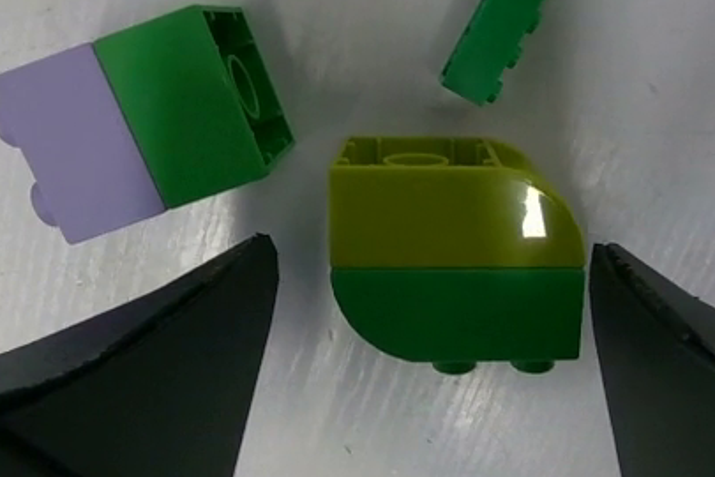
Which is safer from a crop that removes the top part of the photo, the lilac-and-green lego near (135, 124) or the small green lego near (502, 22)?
the lilac-and-green lego
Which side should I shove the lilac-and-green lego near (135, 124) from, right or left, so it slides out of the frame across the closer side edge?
right
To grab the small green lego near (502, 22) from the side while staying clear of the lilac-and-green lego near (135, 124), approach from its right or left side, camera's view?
right
